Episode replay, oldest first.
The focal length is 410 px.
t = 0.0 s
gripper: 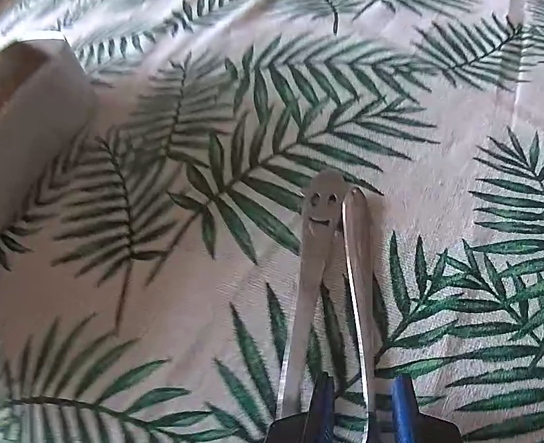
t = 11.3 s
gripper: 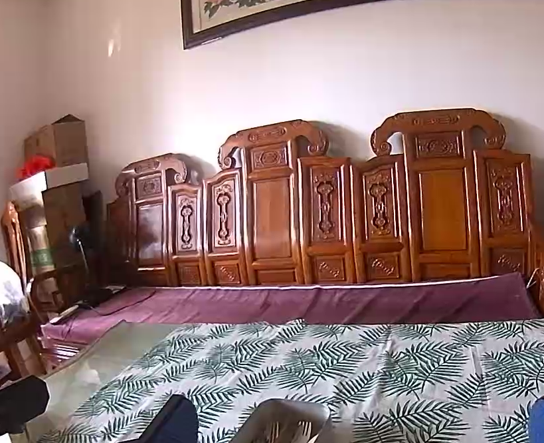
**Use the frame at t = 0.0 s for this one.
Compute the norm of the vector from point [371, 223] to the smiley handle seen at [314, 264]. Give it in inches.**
1.1 inches

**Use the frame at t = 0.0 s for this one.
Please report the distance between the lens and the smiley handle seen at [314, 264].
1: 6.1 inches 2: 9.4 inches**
1

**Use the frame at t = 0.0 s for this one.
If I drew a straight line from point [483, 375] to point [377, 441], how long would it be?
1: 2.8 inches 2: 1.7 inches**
2

